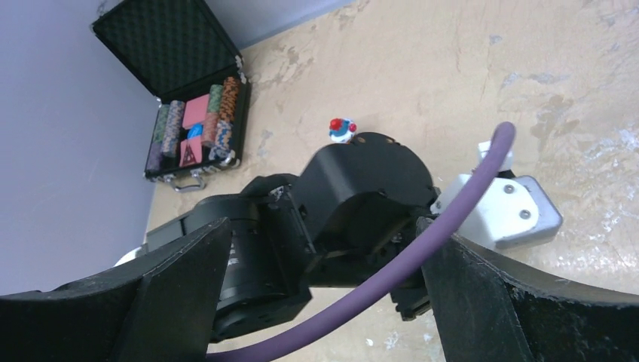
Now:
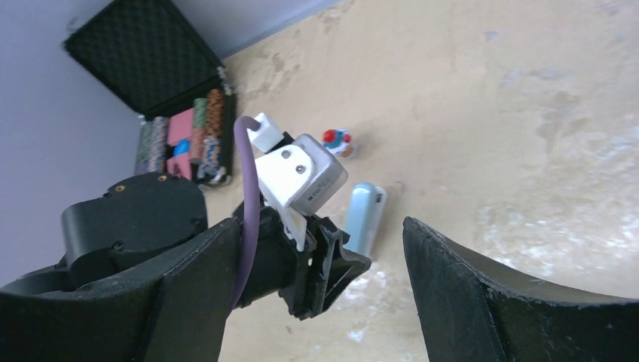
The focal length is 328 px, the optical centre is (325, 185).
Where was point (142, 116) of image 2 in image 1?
[159, 99]
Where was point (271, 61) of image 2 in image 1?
[286, 54]
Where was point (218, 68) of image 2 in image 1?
[236, 57]
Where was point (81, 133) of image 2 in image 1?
[101, 110]
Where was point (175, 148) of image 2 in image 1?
[189, 131]
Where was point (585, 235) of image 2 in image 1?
[569, 229]
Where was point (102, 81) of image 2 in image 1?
[125, 63]
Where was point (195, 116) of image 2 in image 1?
[210, 101]
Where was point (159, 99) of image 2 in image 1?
[177, 84]
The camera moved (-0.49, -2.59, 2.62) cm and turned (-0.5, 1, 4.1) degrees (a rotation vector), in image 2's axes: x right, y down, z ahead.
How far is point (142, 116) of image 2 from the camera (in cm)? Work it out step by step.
In image 1: (159, 99)
Lens distortion: small
Without the rotation = (159, 99) rotated by (0.5, -1, -4.1) degrees = (145, 108)
Shift in y = 108 - 116 = -8 px, too small to triangulate
Depth by eye ≈ 80.6 cm
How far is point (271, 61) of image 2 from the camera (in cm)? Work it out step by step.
In image 1: (286, 54)
Lens distortion: small
Without the rotation = (286, 54) rotated by (0.5, -1, -4.1) degrees = (271, 54)
Shift in y = 54 - 61 = -7 px, too small to triangulate
Depth by eye ≈ 65.5 cm
